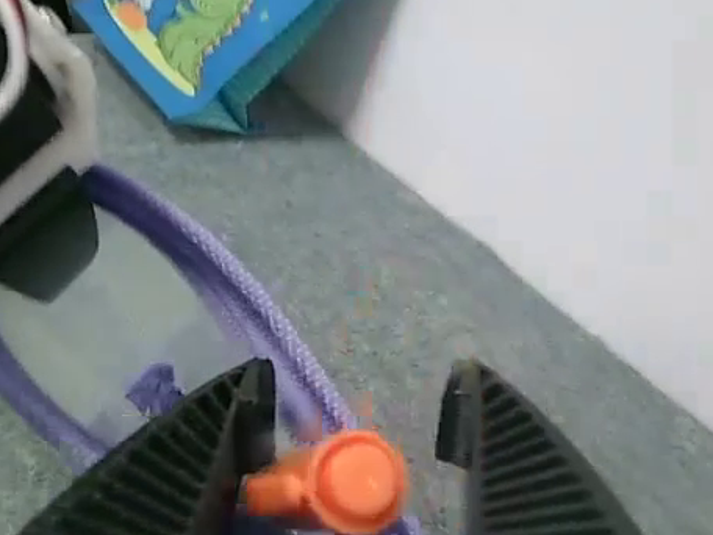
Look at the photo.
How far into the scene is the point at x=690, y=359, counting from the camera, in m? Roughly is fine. 0.46m
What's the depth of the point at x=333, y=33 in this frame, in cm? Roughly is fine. 61cm
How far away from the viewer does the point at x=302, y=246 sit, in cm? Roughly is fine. 45cm
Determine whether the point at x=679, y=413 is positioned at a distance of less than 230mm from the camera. Nope
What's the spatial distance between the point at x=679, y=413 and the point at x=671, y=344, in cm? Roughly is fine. 5cm
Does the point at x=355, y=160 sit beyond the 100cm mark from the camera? Nope
